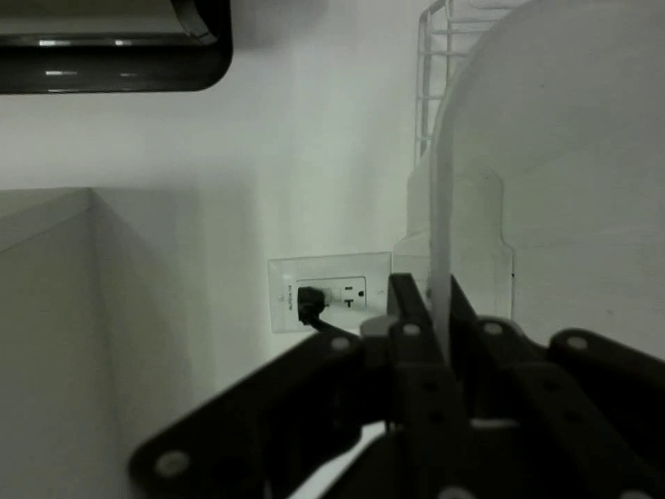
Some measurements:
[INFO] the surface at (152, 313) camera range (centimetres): 45.6
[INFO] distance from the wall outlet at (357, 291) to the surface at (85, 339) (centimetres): 23.2
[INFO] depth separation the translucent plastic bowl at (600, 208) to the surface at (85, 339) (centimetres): 18.8
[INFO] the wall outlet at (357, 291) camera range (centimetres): 47.0
